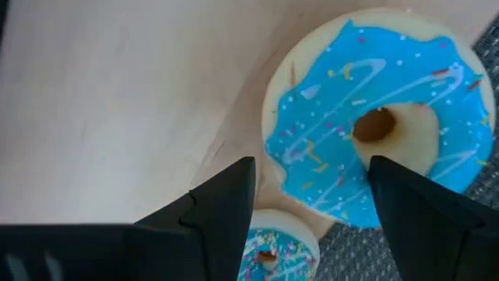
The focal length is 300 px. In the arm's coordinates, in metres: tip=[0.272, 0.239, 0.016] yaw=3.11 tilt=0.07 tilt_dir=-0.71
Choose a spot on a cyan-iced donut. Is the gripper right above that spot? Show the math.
Cyan-iced donut: at (381, 126)
Going straight down, the gripper lands at: (315, 171)
Gap right in the picture ≈ 0.027 m
Gap up in the picture ≈ 0.013 m
Picture right, in the arm's axes = (cos(yaw), sin(yaw)) = (cos(3.11), sin(3.11)) = (-1.000, 0.032)
Picture up, in the arm's axes = (-sin(yaw), cos(yaw)) = (-0.032, -1.000)
Move = gap right × picture right + gap up × picture up = 0.027 × (-1.000, 0.032) + 0.013 × (-0.032, -1.000) = (-0.027, -0.012) m
New position = tip + move = (0.272, 0.239) + (-0.027, -0.012) = (0.245, 0.227) m
Length of the move = √((-0.027)² + (-0.012)²) = 0.030 m
Lined up (within 0.02 m)? 0.030 ≥ 0.02, so no
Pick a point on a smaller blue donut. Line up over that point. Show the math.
Smaller blue donut: at (272, 252)
Going straight down, the gripper lands at: (315, 171)
Gap right in the picture ≈ -0.018 m
Gap up in the picture ≈ -0.046 m
Picture right, in the arm's axes = (cos(yaw), sin(yaw)) = (cos(3.11), sin(3.11)) = (-1.000, 0.032)
Picture up, in the arm's axes = (-sin(yaw), cos(yaw)) = (-0.032, -1.000)
Move = gap right × picture right + gap up × picture up = -0.018 × (-1.000, 0.032) + (-0.046) × (-0.032, -1.000) = (0.019, 0.045) m
New position = tip + move = (0.272, 0.239) + (0.019, 0.045) = (0.291, 0.284) m
Length of the move = √(0.019² + 0.045²) = 0.049 m
Lined up before the move (within 0.02 m)? 0.049 ≥ 0.02, so no
